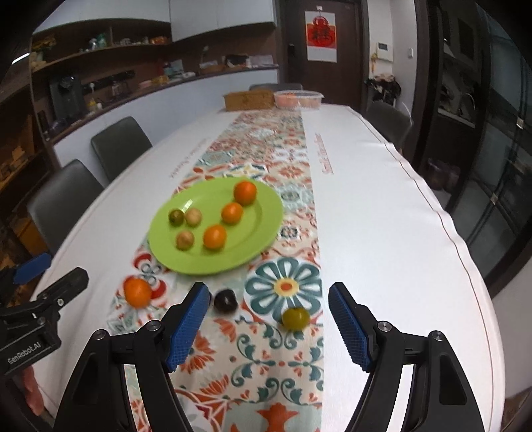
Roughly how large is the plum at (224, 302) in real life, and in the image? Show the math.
Real span: about 2.6 cm
Opposite edges: (221, 290), (228, 313)
Span in pixels = sqrt((228 - 221)^2 + (313 - 290)^2) = 24 px
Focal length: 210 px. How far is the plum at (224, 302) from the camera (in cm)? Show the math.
Depth = focal length * real span / span in pixels = 210 * 2.6 / 24 = 22.8 cm
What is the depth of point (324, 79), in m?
1.83
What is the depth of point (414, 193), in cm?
36.4
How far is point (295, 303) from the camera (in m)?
0.22
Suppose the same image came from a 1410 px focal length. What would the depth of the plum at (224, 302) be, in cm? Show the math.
Depth = focal length * real span / span in pixels = 1410 * 2.6 / 24 = 152.8 cm
